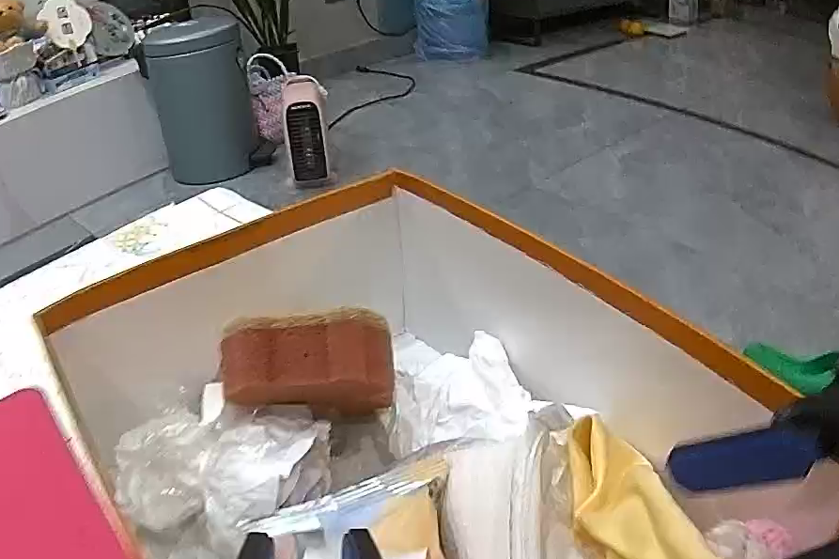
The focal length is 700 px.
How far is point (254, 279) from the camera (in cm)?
35.0
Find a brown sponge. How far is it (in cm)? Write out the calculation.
Location: (305, 364)
Edge pixels: (219, 372), (392, 360)
Apparent size = √((392 - 219)² + (372 - 360)²) = 173 px
Actual size ≈ 7.0 cm
Distance = focal length × actual size / apparent size = 700 × 7.0 / 173 = 28.3 cm
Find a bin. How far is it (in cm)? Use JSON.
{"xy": [198, 95], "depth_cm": 153.1}
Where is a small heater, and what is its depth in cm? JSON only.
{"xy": [308, 133], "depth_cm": 145.4}
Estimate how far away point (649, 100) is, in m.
1.824
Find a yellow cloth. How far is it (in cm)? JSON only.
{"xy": [629, 495], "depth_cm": 23.2}
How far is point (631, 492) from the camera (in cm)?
23.3
